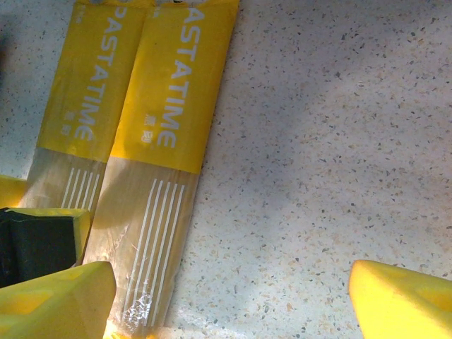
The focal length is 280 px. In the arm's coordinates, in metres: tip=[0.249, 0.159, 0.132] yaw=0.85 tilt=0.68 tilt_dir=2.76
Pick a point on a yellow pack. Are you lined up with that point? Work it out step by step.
Yellow pack: pixel (165, 121)
Going straight down, the gripper lands at: (272, 245)
Error right in the picture ≈ -0.075 m
Error up in the picture ≈ 0.095 m
Picture right, in the arm's axes = (cos(yaw), sin(yaw)) = (cos(0.85), sin(0.85)) = (0.660, 0.751)
Picture up, in the arm's axes = (-sin(yaw), cos(yaw)) = (-0.751, 0.660)
Move = error right × picture right + error up × picture up = -0.075 × (0.660, 0.751) + 0.095 × (-0.751, 0.660) = (-0.121, 0.006) m
Target = tip + move = (0.249, 0.159) + (-0.121, 0.006) = (0.128, 0.165) m
Length of the move = √((-0.121)² + 0.006²) = 0.121 m
Lined up (within 0.02 m)? 0.121 ≥ 0.02, so no
